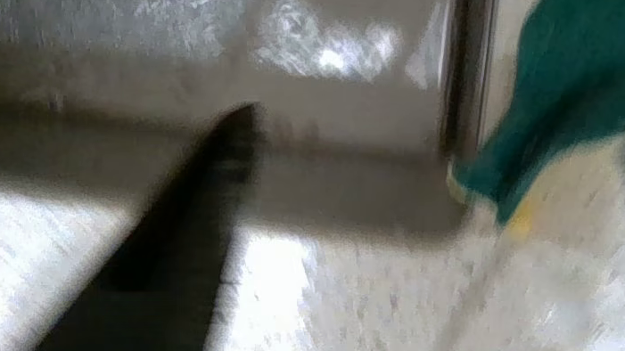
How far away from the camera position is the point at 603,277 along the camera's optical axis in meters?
0.187

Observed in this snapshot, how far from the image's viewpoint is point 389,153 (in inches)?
8.54

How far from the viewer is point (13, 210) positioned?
0.802 ft

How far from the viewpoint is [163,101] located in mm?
234

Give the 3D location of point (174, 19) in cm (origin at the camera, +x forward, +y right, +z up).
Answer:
(22.6, -5.2, 6.0)

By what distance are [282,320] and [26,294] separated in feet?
0.332

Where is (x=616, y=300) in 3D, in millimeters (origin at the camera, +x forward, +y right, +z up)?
(186, 104, -43)

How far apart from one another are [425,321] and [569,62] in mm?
103

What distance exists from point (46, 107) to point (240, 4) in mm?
89

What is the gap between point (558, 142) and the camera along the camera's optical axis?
0.616 ft

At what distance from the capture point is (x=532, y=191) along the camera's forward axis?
19.4cm

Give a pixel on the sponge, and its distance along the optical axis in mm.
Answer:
(604,54), 178 mm

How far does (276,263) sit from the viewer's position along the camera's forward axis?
21.7cm

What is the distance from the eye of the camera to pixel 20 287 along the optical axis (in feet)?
0.782

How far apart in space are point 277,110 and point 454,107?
67 millimetres
